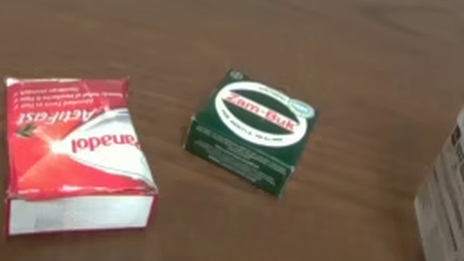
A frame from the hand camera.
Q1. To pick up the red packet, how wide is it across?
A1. ~63 mm.

